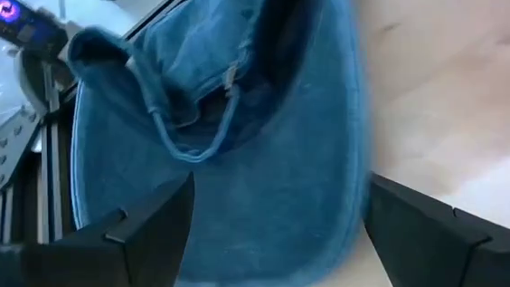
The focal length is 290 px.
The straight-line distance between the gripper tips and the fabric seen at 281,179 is 3 centimeters.
